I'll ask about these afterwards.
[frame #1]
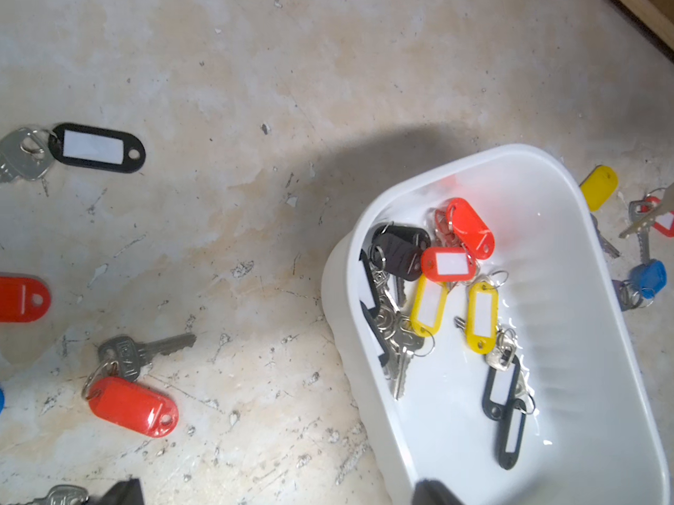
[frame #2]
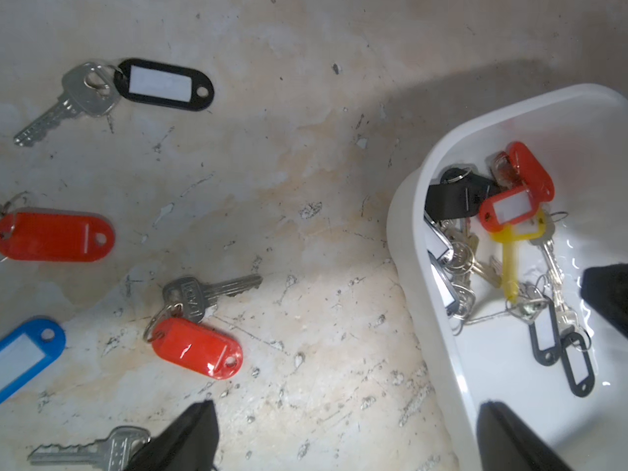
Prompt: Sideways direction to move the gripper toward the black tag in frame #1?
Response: Left.

